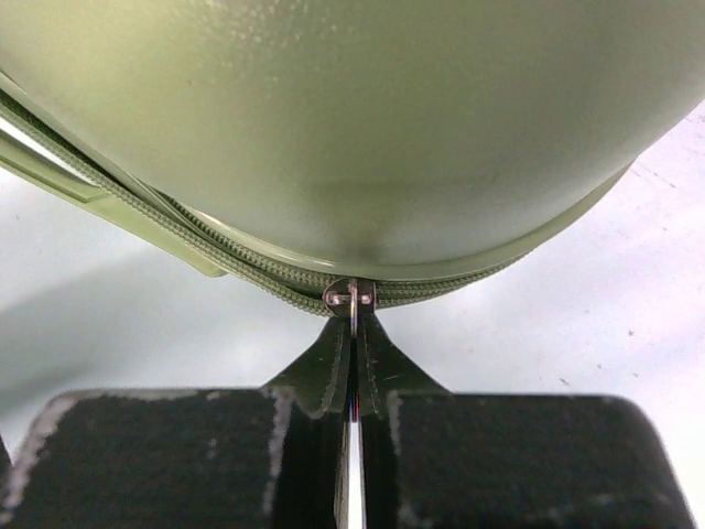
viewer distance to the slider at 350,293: 133 millimetres.
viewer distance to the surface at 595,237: 249 millimetres.
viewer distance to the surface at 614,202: 251 millimetres.
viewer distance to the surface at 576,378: 243 millimetres.
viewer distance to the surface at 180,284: 241 millimetres.
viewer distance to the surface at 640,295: 248 millimetres.
